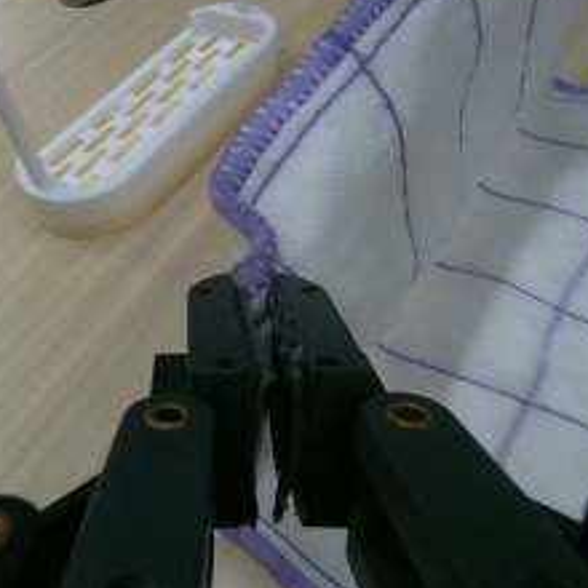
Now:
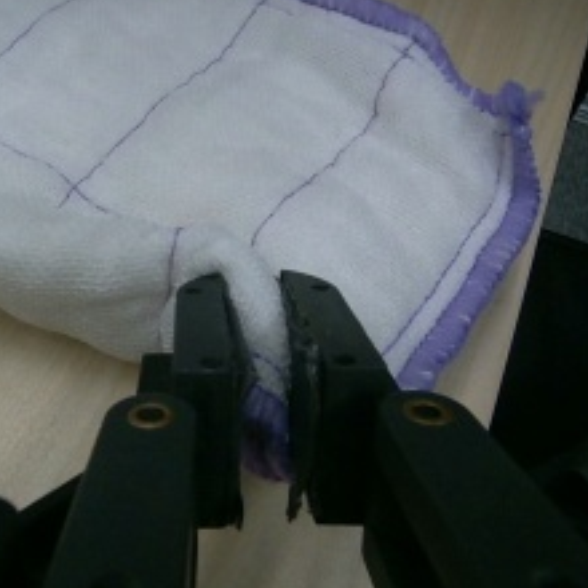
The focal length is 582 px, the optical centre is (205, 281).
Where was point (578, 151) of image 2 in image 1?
out of view
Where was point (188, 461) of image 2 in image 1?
on the gripper
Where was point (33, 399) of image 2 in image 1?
out of view
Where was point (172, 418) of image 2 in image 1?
on the gripper
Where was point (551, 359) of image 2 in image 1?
out of view
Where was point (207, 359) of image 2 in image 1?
on the gripper
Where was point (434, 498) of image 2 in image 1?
on the gripper
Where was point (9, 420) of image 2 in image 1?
out of view
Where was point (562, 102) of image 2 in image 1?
out of view
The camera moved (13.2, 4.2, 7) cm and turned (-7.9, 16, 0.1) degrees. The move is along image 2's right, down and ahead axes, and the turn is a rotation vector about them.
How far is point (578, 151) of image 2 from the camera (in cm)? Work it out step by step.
In image 1: out of view, so can't triangulate
Depth by eye ≈ 109.8 cm
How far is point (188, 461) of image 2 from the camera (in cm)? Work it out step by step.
In image 1: it moves with the camera, so can't triangulate
Depth by eye ≈ 6.1 cm
